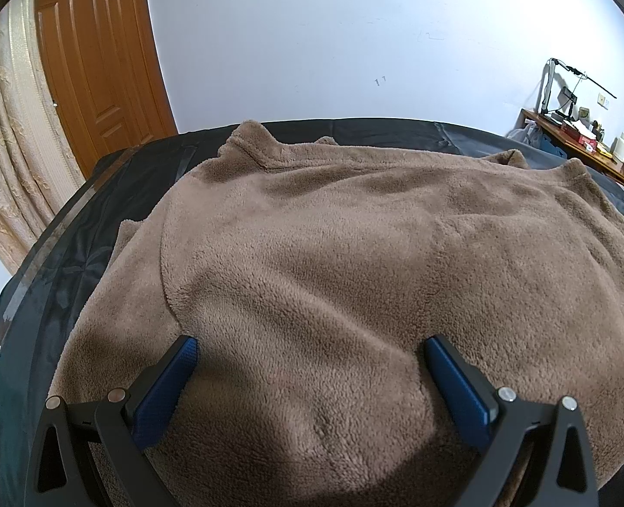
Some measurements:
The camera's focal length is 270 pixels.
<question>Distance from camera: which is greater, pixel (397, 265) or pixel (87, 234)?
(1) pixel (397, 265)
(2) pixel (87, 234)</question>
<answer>2</answer>
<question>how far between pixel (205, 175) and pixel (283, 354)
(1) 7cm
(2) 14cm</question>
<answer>2</answer>
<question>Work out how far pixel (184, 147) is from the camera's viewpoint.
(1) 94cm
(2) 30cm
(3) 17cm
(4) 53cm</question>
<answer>2</answer>
